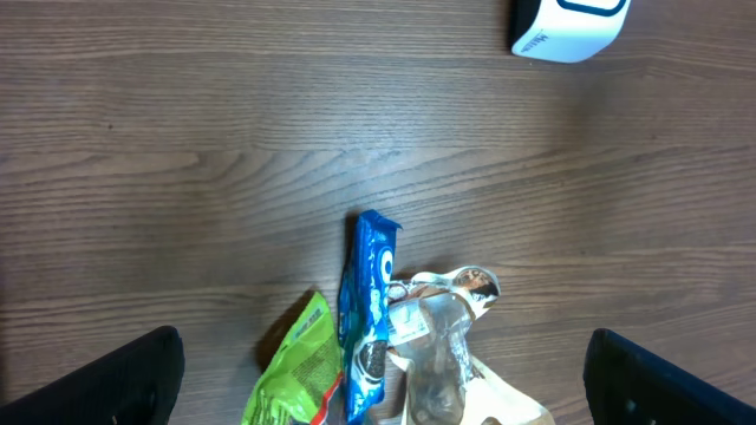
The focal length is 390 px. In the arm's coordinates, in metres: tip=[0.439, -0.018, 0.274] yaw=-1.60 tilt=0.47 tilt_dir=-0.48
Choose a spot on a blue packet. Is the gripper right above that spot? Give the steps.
Blue packet: at (363, 300)
Where the gripper would land: (314, 237)
Offset right in the picture ~ 0.040 m
Offset up in the picture ~ -0.051 m
Picture right, in the arm's axes = (cos(yaw), sin(yaw)) = (cos(-1.60), sin(-1.60)) = (-0.029, -1.000)
Picture up, in the arm's axes = (-sin(yaw), cos(yaw)) = (1.000, -0.029)
Move = offset right * picture right + offset up * picture up = 0.040 * (-0.029, -1.000) + (-0.051) * (1.000, -0.029) = (-0.052, -0.039) m
Goal = tip + move = (0.439, -0.018) + (-0.052, -0.039) = (0.387, -0.057) m
Length of the move = sqrt((-0.052)**2 + (-0.039)**2) = 0.065 m
Lined up (within 0.02 m)? 0.065 >= 0.02, so no
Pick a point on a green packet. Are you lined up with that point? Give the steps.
Green packet: at (295, 391)
Where the gripper would land: (314, 237)
Offset right in the picture ~ -0.019 m
Offset up in the picture ~ -0.117 m
Picture right, in the arm's axes = (cos(yaw), sin(yaw)) = (cos(-1.60), sin(-1.60)) = (-0.029, -1.000)
Picture up, in the arm's axes = (-sin(yaw), cos(yaw)) = (1.000, -0.029)
Move = offset right * picture right + offset up * picture up = -0.019 * (-0.029, -1.000) + (-0.117) * (1.000, -0.029) = (-0.116, 0.022) m
Goal = tip + move = (0.439, -0.018) + (-0.116, 0.022) = (0.323, 0.004) m
Length of the move = sqrt((-0.116)**2 + 0.022**2) = 0.118 m
Lined up (within 0.02 m)? 0.118 >= 0.02, so no
